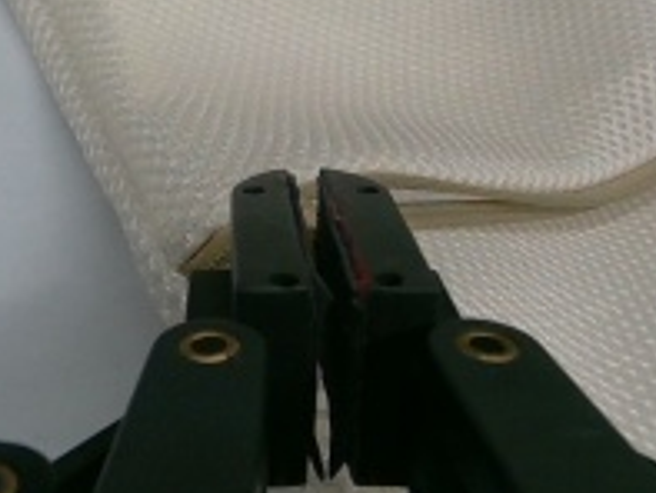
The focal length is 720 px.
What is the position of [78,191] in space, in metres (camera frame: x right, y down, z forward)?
(-0.064, -0.014, 0.177)

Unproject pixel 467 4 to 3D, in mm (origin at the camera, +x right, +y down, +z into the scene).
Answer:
(45, -80, 239)

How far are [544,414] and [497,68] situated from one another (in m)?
0.177

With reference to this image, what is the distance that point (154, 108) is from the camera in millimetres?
184

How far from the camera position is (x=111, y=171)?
0.556ft

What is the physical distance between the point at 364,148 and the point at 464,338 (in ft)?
0.399

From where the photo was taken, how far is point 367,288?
0.082 metres

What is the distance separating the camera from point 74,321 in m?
0.161

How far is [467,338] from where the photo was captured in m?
0.078

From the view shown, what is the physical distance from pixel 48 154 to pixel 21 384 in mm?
61

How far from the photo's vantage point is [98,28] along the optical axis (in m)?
0.185

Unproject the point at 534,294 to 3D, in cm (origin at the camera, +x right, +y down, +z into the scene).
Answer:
(5.0, 1.2, 18.9)

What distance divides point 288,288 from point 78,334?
95 mm

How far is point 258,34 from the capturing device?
21.2cm

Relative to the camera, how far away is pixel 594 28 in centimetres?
23.8

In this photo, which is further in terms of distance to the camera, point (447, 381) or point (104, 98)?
point (104, 98)

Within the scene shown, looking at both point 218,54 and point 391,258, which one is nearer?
point 391,258

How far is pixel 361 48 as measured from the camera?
0.725ft

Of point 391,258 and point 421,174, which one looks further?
point 421,174

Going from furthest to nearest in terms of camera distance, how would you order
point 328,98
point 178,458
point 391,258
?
point 328,98 > point 391,258 > point 178,458

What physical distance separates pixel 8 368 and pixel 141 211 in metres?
0.045

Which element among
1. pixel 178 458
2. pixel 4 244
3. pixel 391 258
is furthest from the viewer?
pixel 4 244

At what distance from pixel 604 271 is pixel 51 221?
14.3cm
